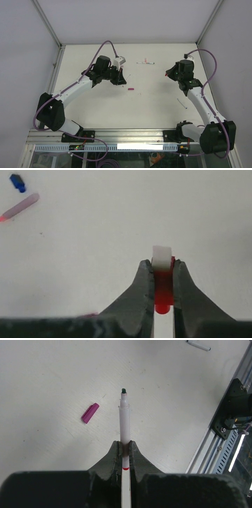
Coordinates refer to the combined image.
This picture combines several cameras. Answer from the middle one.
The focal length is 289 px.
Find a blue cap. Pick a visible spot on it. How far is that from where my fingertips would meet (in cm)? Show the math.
Where the fingertips would meet: at (166, 267), depth: about 14.9 cm
Blue cap: at (17, 182), depth: about 44.8 cm
Forward = object depth - fingertip depth = 44.8 - 14.9 = 29.9 cm
Right of the fingertips: about -23.5 cm
Down from the fingertips: about -9.7 cm
Distance = sqrt(forward^2 + right^2 + down^2) = sqrt(29.9^2 + (-23.5)^2 + (-9.7)^2) = 39.2 cm
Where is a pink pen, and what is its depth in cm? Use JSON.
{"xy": [18, 207], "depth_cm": 45.5}
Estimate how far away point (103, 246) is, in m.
0.38
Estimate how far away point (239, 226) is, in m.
0.29
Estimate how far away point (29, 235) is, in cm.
44.7
